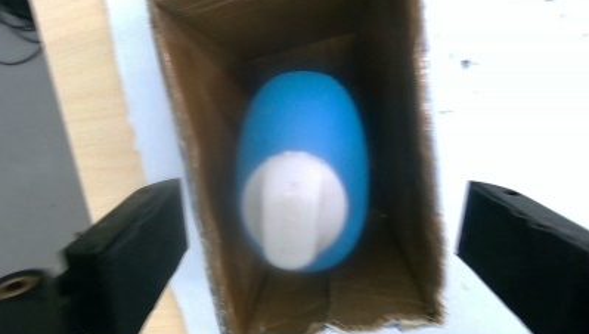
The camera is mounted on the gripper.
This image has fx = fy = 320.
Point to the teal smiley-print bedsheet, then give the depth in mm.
No teal smiley-print bedsheet in view.
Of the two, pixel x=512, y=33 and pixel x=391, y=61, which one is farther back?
Pixel x=512, y=33.
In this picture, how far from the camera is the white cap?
94 mm.
